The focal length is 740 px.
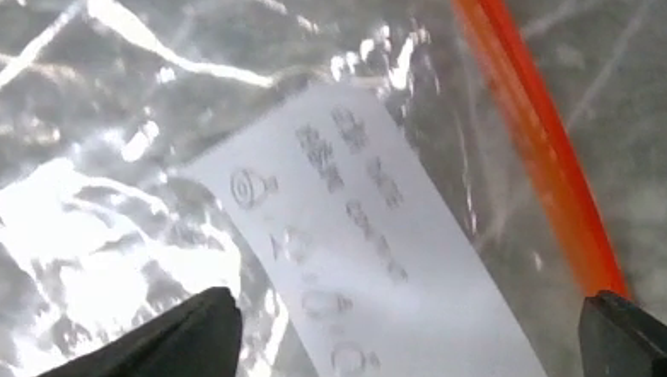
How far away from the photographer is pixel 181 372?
0.120 m

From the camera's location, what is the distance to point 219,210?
0.225 m

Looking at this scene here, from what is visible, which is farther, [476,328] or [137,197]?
[137,197]

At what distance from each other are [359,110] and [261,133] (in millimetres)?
27

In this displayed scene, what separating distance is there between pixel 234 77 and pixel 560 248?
11.1 cm

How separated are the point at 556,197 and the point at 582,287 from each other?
0.032 metres

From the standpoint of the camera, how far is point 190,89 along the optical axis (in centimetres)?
21.7

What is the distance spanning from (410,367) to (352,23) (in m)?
0.097

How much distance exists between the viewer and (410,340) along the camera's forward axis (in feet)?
0.634

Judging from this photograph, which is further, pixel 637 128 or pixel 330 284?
pixel 637 128

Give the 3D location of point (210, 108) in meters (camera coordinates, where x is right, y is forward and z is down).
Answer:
(-0.034, 0.218, -0.023)

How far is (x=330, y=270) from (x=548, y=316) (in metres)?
0.082

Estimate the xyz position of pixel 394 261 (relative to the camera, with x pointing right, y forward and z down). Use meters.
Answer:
(0.016, 0.190, 0.019)

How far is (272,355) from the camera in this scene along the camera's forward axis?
23.7 cm

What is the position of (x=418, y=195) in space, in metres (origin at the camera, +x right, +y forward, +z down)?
(0.022, 0.188, 0.002)

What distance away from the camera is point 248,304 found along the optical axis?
0.764 feet

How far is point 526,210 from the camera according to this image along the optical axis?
22.4 centimetres

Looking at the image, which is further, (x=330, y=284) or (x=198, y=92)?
(x=198, y=92)

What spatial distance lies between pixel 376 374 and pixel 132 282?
0.270 feet

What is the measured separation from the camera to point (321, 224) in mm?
195

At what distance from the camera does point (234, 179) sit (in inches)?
7.92
